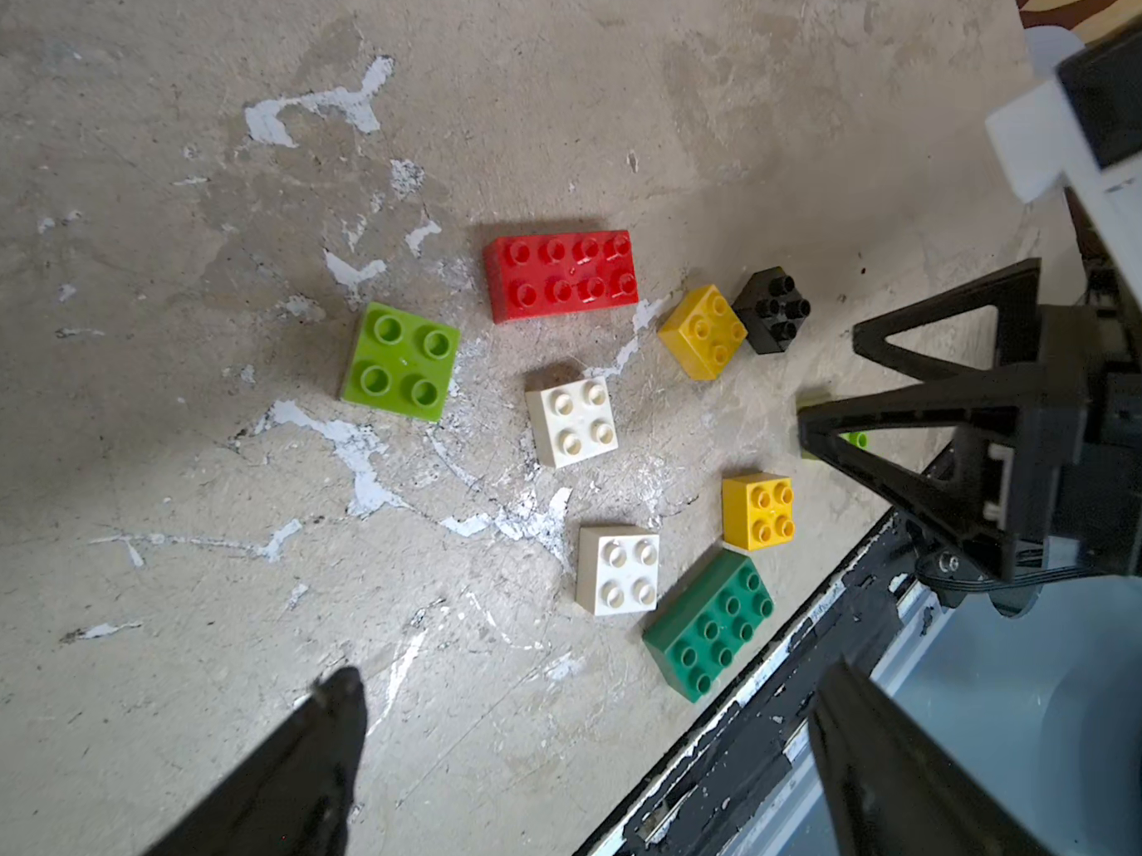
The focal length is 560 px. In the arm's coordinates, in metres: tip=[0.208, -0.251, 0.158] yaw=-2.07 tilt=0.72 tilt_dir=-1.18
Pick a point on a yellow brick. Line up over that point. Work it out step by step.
Yellow brick: at (701, 332)
Going straight down, the gripper lands at: (425, 541)
Gap right in the picture ~ 0.125 m
Gap up in the picture ~ 0.085 m
Picture right, in the arm's axes = (cos(yaw), sin(yaw)) = (cos(-2.07), sin(-2.07)) = (-0.479, -0.878)
Picture up, in the arm's axes = (-sin(yaw), cos(yaw)) = (0.878, -0.479)
Move = gap right * picture right + gap up * picture up = 0.125 * (-0.479, -0.878) + 0.085 * (0.878, -0.479) = (0.015, -0.150) m
New position = tip + move = (0.208, -0.251) + (0.015, -0.150) = (0.223, -0.401) m
Distance to move = sqrt(0.015**2 + (-0.150)**2) = 0.151 m
Already lined up (within 0.02 m)? 0.151 >= 0.02, so no
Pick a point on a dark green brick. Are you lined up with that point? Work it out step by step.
Dark green brick: at (701, 629)
Going straight down, the gripper lands at: (425, 541)
Gap right in the picture ~ 0.124 m
Gap up in the picture ~ -0.048 m
Picture right, in the arm's axes = (cos(yaw), sin(yaw)) = (cos(-2.07), sin(-2.07)) = (-0.479, -0.878)
Picture up, in the arm's axes = (-sin(yaw), cos(yaw)) = (0.878, -0.479)
Move = gap right * picture right + gap up * picture up = 0.124 * (-0.479, -0.878) + (-0.048) * (0.878, -0.479) = (-0.102, -0.086) m
New position = tip + move = (0.208, -0.251) + (-0.102, -0.086) = (0.106, -0.337) m
Distance to move = sqrt((-0.102)**2 + (-0.086)**2) = 0.133 m
Lined up (within 0.02 m)? 0.133 >= 0.02, so no
